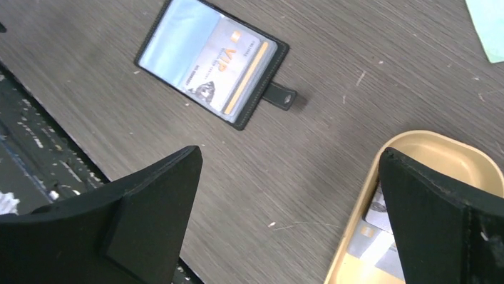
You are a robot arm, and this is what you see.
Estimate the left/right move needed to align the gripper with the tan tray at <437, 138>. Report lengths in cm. 13.1 cm to the right
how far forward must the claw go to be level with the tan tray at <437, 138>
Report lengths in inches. 3.1 in
